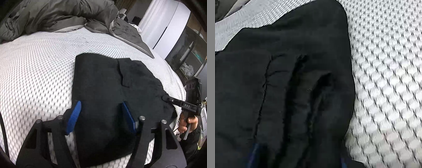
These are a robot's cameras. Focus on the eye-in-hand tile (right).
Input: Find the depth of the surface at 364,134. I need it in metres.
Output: approximately 0.133 m
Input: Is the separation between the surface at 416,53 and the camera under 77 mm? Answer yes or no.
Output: no
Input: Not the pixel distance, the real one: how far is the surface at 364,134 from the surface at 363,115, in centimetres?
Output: approximately 1.6 cm
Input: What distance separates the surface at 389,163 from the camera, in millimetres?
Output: approximately 111 mm
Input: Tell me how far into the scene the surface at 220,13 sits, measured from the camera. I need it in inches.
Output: approximately 24.5 in
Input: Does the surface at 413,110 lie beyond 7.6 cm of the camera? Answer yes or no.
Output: yes
